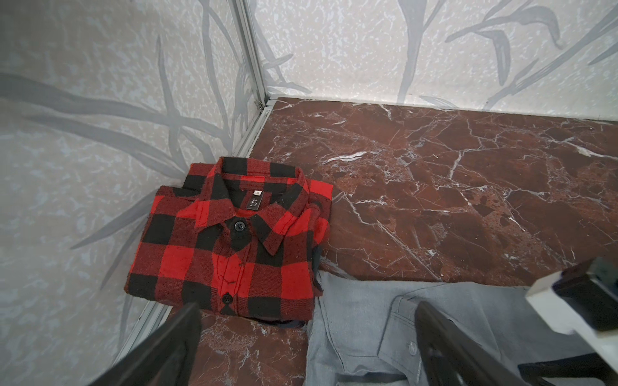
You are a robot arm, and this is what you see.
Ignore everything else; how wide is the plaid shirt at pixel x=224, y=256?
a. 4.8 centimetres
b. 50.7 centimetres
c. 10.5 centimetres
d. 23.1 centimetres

d

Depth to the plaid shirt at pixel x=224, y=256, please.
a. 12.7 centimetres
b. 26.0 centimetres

b

